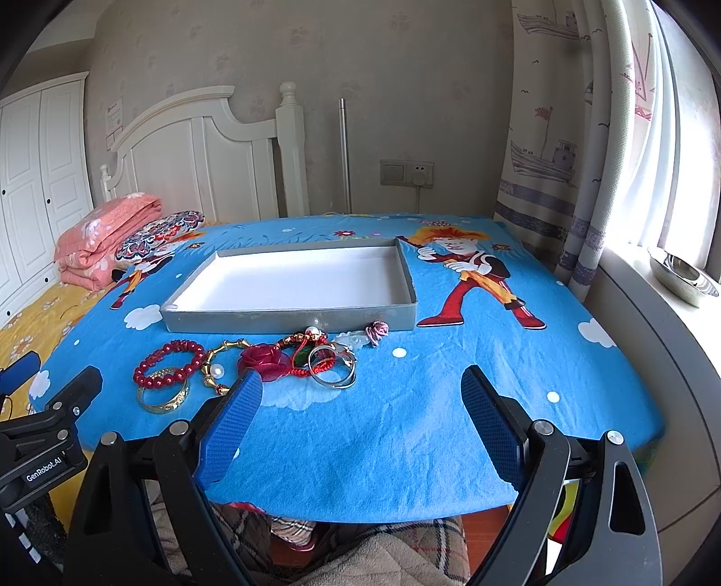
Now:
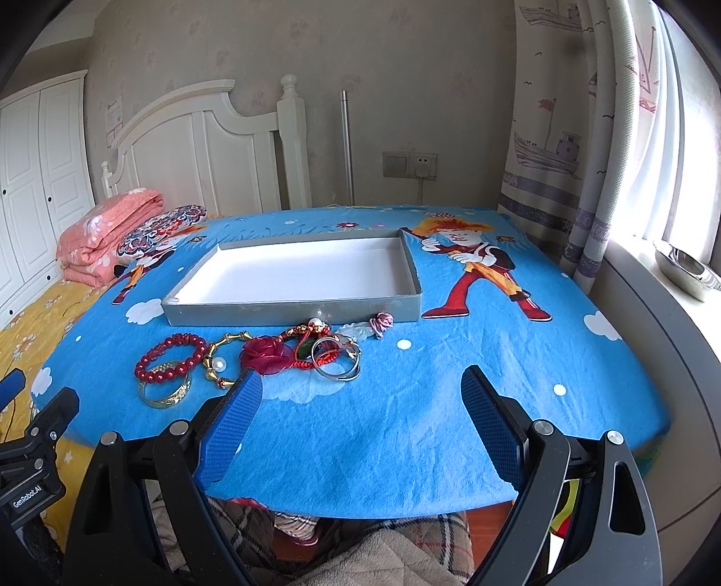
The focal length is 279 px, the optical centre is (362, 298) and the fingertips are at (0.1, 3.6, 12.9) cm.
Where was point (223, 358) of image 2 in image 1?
[221, 365]
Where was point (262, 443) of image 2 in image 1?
[260, 447]
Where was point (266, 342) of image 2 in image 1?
[263, 349]
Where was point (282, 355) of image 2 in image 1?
[279, 363]
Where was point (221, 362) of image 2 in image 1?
[220, 369]
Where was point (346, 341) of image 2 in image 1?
[342, 349]
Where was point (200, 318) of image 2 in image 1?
[198, 325]
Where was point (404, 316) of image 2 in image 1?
[400, 325]
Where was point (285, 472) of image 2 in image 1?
[282, 477]
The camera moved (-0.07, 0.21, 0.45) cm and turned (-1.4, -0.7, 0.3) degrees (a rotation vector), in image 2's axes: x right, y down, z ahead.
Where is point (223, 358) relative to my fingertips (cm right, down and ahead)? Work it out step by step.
Match in image 1: (221, 365)
Lens distortion: too large to triangulate
Depth ~ 22.4 cm
Right of the camera ~ -12.5 cm
Down from the camera ~ 5.4 cm
From the fingertips = (right, down, depth) - fingertips = (-12.5, 5.4, 22.4) - (0.1, 3.6, 12.9) = (-12.6, 1.8, 9.5) cm
Between the fingers? no
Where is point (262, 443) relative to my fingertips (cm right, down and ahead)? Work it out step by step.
Match in image 1: (260, 447)
Lens distortion: too large to triangulate
Depth ~ 16.8 cm
Right of the camera ~ -7.1 cm
Down from the camera ~ 10.2 cm
From the fingertips = (right, down, depth) - fingertips = (-7.1, 10.2, 16.8) - (0.1, 3.6, 12.9) = (-7.2, 6.6, 3.9) cm
Between the fingers? no
